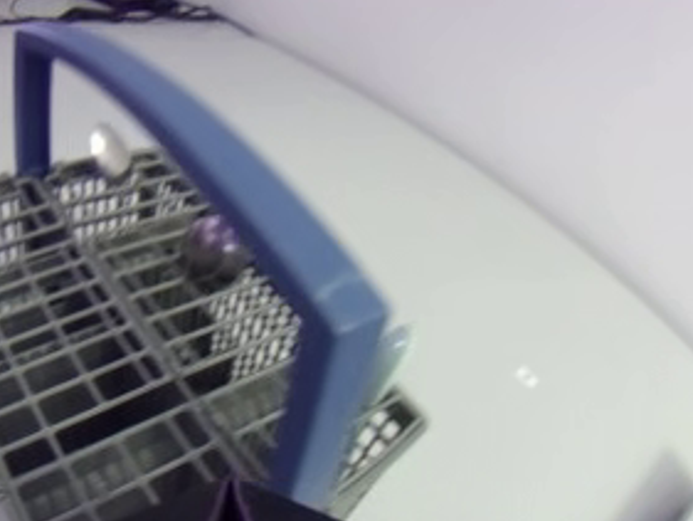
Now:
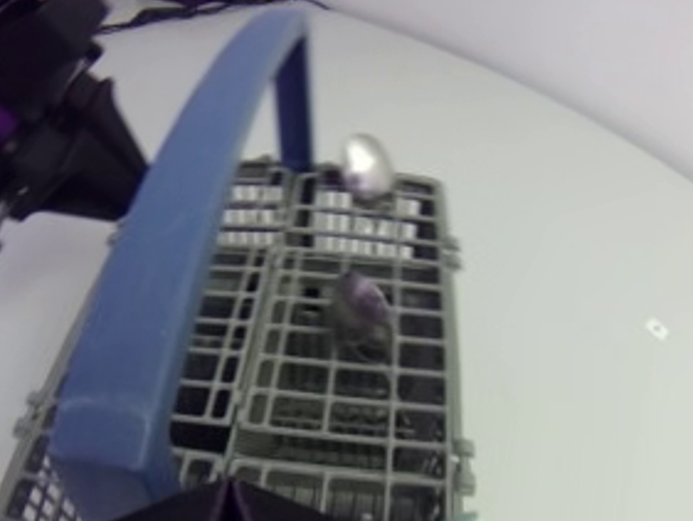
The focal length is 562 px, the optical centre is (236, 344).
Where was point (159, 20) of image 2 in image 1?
[86, 20]
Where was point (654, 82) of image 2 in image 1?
[557, 149]
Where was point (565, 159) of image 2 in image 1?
[456, 209]
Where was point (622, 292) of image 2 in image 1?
[494, 337]
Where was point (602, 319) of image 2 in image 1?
[472, 360]
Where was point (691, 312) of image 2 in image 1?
[561, 363]
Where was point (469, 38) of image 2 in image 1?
[383, 84]
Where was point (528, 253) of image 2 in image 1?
[407, 291]
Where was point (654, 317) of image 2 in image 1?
[523, 363]
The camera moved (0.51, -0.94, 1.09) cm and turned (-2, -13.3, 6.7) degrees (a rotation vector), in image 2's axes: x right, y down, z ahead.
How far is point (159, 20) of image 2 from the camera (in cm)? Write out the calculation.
Same point in image 1: (86, 20)
Lens distortion: too large to triangulate
Depth by eye ≈ 83.4 cm
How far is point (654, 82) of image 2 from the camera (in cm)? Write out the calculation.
Same point in image 1: (557, 149)
Lens distortion: too large to triangulate
Depth by eye ≈ 43.2 cm
